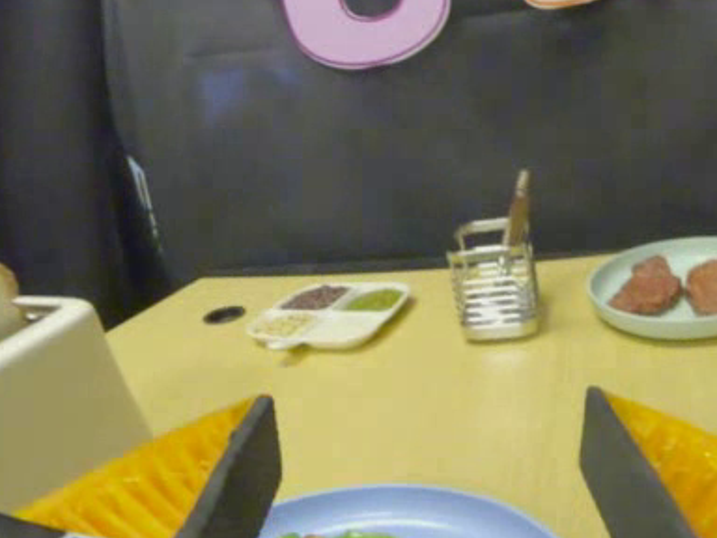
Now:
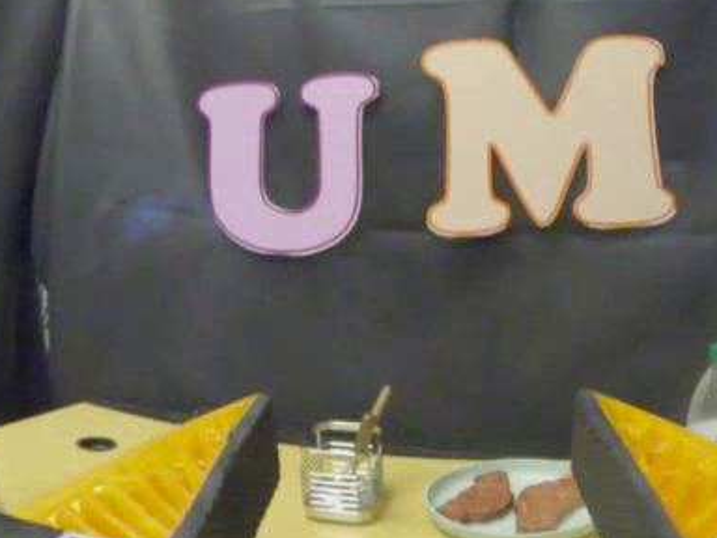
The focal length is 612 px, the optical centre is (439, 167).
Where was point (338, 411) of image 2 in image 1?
[473, 220]
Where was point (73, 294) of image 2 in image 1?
[169, 160]
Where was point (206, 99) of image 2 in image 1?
out of view
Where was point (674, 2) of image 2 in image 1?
out of view
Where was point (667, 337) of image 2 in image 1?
out of view
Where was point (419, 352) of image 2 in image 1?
[546, 141]
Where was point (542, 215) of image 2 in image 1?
out of view
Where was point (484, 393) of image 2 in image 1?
[621, 175]
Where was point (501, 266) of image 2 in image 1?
[610, 33]
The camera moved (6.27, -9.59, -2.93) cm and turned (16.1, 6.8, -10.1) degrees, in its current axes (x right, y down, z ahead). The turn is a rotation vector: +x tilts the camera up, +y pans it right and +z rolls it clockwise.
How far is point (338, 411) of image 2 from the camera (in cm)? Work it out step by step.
In image 1: (473, 220)
Lens distortion: too large to triangulate
Depth ≈ 85.0 cm
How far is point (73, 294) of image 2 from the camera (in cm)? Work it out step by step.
In image 1: (169, 160)
Lens distortion: too large to triangulate
Depth ≈ 92.7 cm
